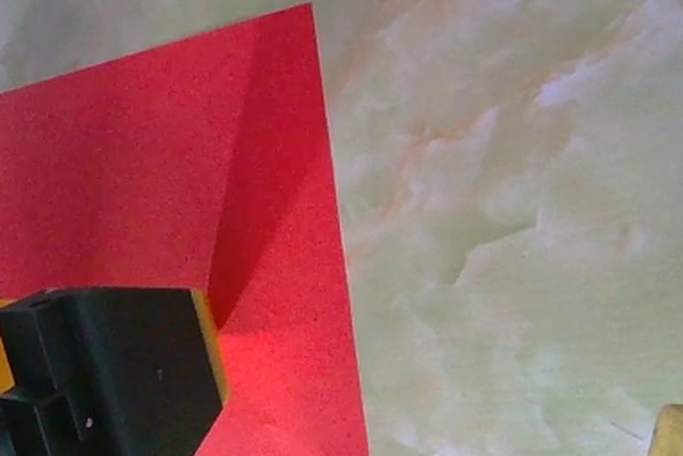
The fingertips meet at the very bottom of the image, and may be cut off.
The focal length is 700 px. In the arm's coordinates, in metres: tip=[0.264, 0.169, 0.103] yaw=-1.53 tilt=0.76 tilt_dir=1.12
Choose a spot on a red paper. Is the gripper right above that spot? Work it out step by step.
Red paper: at (168, 165)
Where the gripper would land: (550, 297)
Error right in the image ≈ -0.128 m
Error up in the image ≈ 0.026 m
Image right, in the arm's axes = (cos(yaw), sin(yaw)) = (cos(-1.53), sin(-1.53)) = (0.041, -0.999)
Image up, in the arm's axes = (-sin(yaw), cos(yaw)) = (0.999, 0.041)
Move = error right * image right + error up * image up = -0.128 * (0.041, -0.999) + 0.026 * (0.999, 0.041) = (0.021, 0.129) m
Goal = tip + move = (0.264, 0.169) + (0.021, 0.129) = (0.285, 0.298) m
Distance to move = sqrt(0.021^2 + 0.129^2) = 0.131 m
Lined up (within 0.02 m)? 0.131 >= 0.02, so no
